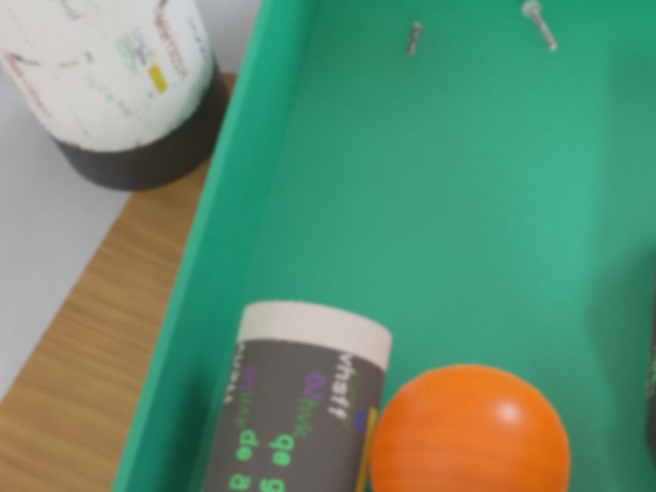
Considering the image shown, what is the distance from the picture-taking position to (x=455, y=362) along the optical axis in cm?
47.6

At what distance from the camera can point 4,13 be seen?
1.357ft

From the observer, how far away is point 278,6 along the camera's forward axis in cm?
49.6

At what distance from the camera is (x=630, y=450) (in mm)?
448

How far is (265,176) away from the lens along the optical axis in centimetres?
51.6

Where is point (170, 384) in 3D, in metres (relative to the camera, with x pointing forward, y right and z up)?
(0.429, -0.060, -0.053)

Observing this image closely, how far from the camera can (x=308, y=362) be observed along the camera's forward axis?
41.4 centimetres

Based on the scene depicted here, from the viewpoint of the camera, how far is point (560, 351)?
471 millimetres

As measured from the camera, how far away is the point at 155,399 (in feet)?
1.36

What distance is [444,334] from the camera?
1.581 ft
